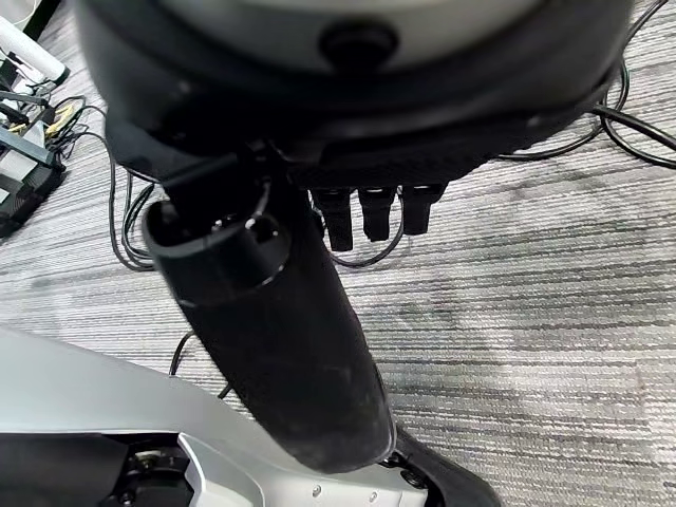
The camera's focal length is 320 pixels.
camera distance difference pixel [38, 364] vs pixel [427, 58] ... 6.2 centimetres.
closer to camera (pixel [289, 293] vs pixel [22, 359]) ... Pixel [289, 293].
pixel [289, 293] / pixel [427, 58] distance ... 4.4 centimetres.
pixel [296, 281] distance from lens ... 6.3 centimetres.
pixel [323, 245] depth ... 7.4 centimetres.
